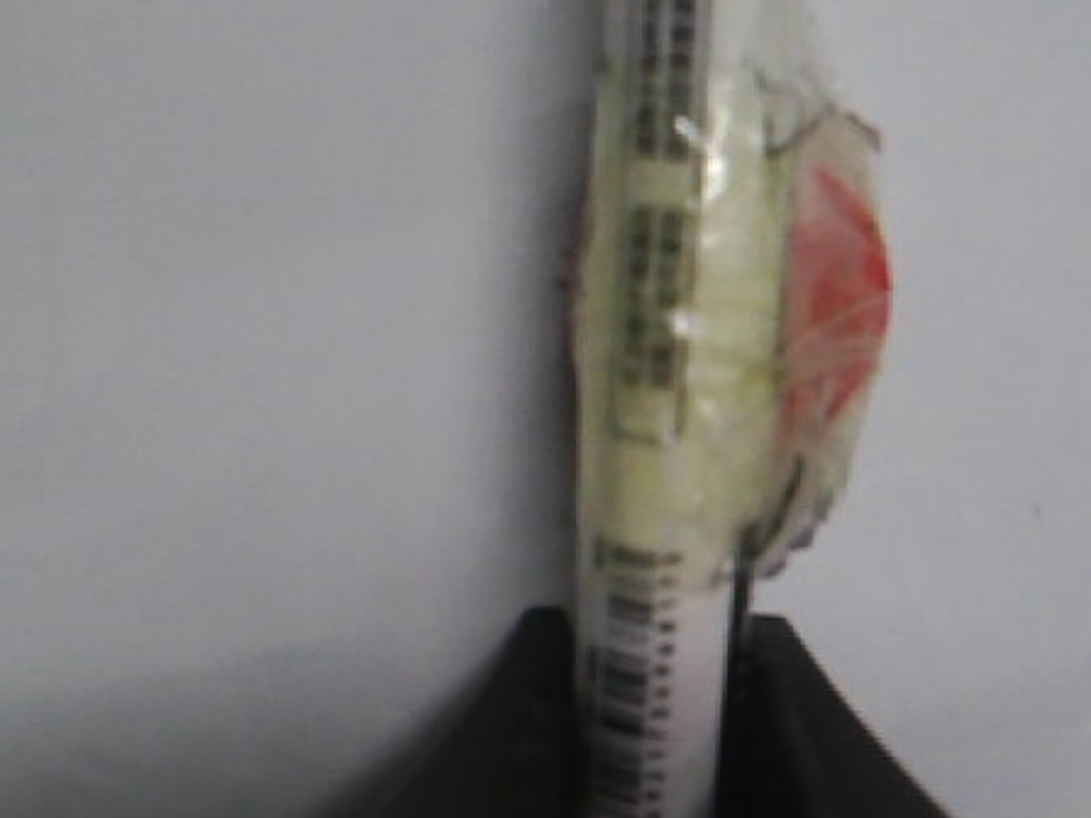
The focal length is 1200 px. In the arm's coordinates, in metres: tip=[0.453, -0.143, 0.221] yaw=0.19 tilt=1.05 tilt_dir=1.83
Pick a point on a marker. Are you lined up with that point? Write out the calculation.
Marker: at (662, 313)
Spot straight below the gripper: (646, 703)
Gap right in the image ≈ 0.004 m
Gap up in the image ≈ 0.006 m
Image right, in the arm's axes = (cos(yaw), sin(yaw)) = (cos(0.19), sin(0.19)) = (0.982, 0.189)
Image up, in the arm's axes = (-sin(yaw), cos(yaw)) = (-0.189, 0.982)
Move = gap right × image right + gap up × image up = 0.004 × (0.982, 0.189) + 0.006 × (-0.189, 0.982) = (0.003, 0.007) m
Goal = tip + move = (0.453, -0.143) + (0.003, 0.007) = (0.456, -0.136) m
Distance to move = √(0.003² + 0.007²) = 0.008 m
Lined up (within 0.02 m)? 0.008 < 0.02, so yes
